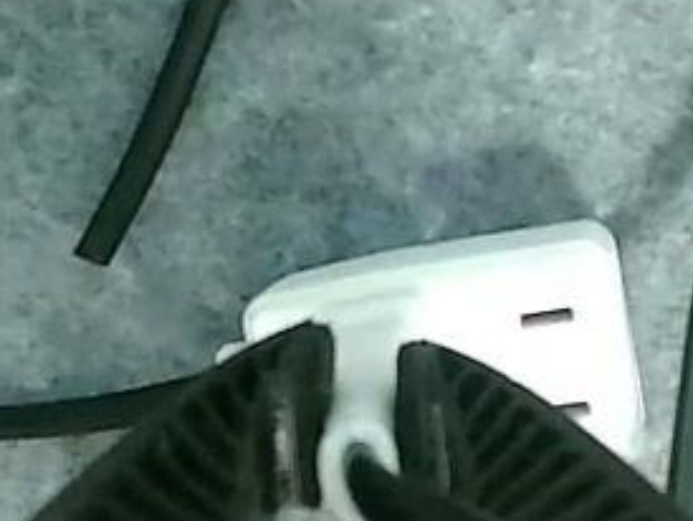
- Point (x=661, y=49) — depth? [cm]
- The camera is 12.3 centimetres from point (x=661, y=49).
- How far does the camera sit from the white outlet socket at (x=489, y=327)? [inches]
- Approximately 5.1 inches.
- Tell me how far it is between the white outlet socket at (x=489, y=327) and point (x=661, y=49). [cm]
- 3.7 centimetres
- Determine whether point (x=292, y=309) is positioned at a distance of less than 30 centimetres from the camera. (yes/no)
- Yes.
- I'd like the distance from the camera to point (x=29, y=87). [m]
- 0.137 metres or so.
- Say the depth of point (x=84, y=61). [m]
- About 0.135 metres from the camera.
